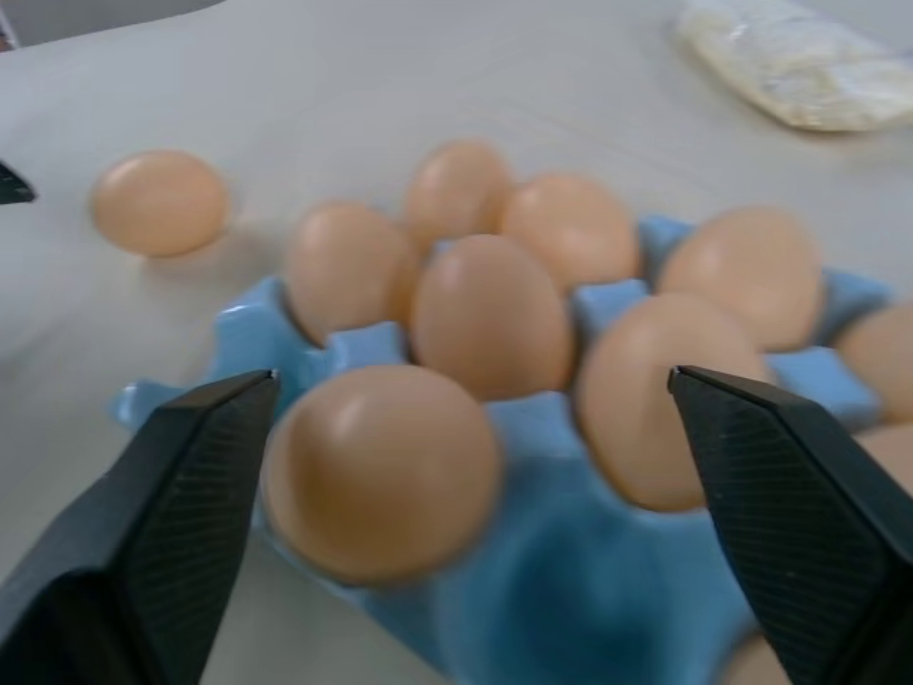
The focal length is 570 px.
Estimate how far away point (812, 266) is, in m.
0.140
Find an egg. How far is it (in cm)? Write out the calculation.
Position in the image: (378, 473)
Opposite edges: (302, 552), (464, 391)
Size in pixels = sqrt((464 - 302)**2 + (552 - 391)**2) = 228 px
True size ~ 3.9 cm
Depth = focal length * true size / size in pixels = 570 * 3.9 / 228 = 9.8 cm
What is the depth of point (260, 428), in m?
0.086
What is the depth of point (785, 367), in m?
0.126
